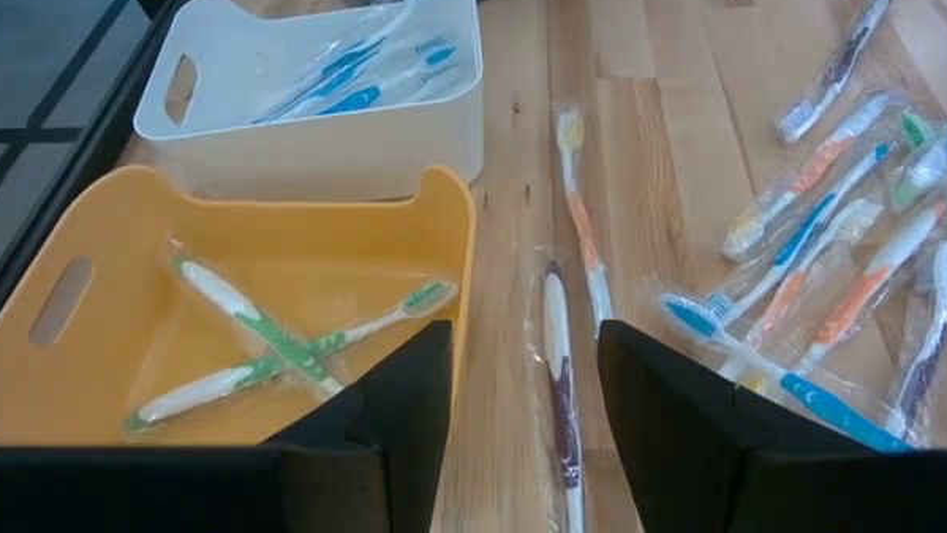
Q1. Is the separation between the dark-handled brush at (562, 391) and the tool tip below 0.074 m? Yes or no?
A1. no

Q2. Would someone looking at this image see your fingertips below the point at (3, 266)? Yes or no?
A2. yes

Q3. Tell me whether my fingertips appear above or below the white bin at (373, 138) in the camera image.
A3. below

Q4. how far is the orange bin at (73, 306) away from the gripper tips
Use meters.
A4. 0.252 m

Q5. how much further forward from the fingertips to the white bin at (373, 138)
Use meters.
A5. 0.182 m

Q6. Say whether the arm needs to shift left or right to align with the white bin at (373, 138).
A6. left

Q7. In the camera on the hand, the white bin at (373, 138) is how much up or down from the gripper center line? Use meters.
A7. up 0.020 m

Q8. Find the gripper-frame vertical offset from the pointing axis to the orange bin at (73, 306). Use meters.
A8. down 0.053 m

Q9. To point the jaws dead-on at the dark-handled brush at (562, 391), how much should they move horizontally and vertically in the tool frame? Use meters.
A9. right 0.026 m, down 0.095 m

